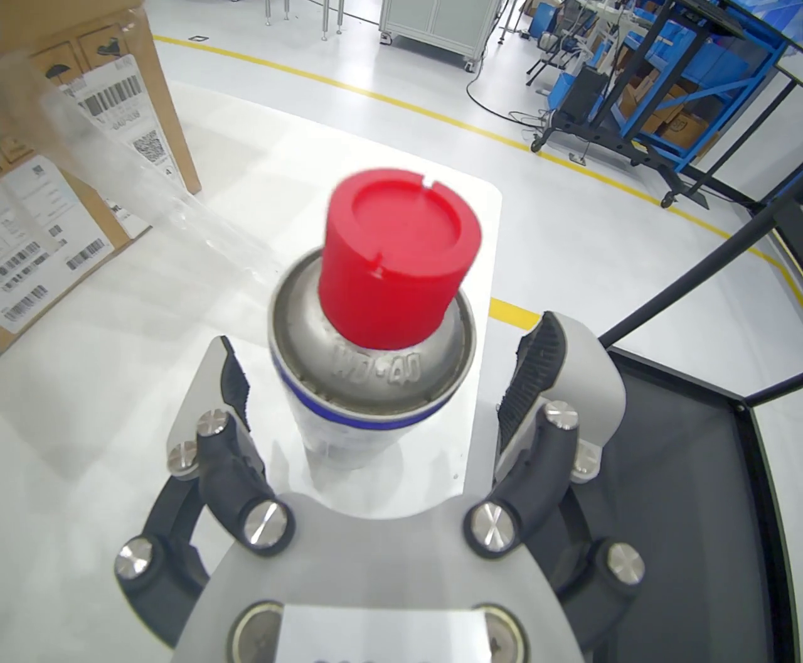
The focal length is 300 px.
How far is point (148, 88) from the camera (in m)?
0.21
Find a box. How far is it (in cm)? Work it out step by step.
Position in the image: (684, 130)
Endpoints: (672, 143), (694, 116)
Size in the image = √((694 − 672)² + (143 − 116)²) = 35 px
True size ≈ 24.3 cm
Depth = focal length × true size ÷ size in the image = 300 × 24.3 ÷ 35 = 208.3 cm
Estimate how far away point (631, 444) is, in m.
0.47
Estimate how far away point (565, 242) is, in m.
1.43
